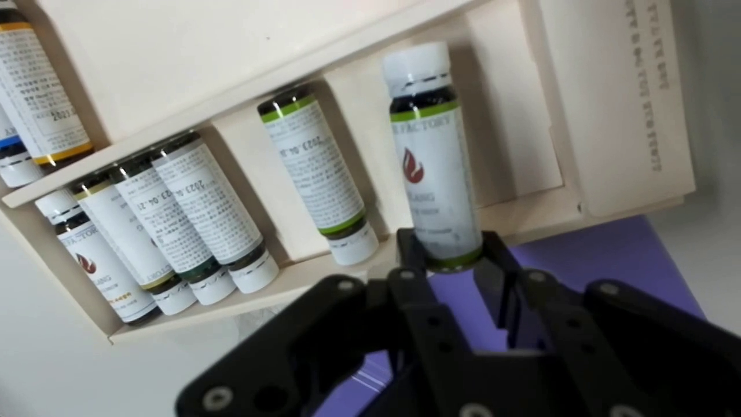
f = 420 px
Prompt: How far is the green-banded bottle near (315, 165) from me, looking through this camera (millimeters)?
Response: Approx. 170 millimeters

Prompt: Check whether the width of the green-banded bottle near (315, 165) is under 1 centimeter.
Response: No

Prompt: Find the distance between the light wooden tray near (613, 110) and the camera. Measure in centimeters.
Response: Approx. 14.1 centimeters

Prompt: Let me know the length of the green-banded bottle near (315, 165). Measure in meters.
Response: Approx. 0.078 meters

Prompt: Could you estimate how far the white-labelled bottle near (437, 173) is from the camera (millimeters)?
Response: Approx. 144 millimeters

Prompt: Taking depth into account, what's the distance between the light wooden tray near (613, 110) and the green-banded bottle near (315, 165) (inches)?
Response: Approx. 4.2 inches

